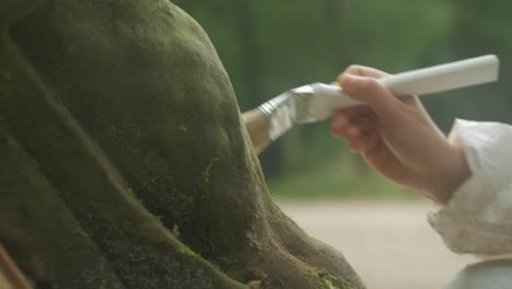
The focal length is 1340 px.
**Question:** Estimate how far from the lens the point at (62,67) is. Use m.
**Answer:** 0.992 m from the camera.

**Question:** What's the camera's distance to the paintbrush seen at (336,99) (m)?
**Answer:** About 1.173 m from the camera.

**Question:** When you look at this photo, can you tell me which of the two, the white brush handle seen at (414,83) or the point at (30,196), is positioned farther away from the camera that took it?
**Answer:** It would be the white brush handle seen at (414,83).

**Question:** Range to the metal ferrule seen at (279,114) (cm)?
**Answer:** It's 116.5 cm away.

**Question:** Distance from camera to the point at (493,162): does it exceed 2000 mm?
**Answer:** No

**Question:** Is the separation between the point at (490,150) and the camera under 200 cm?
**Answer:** Yes

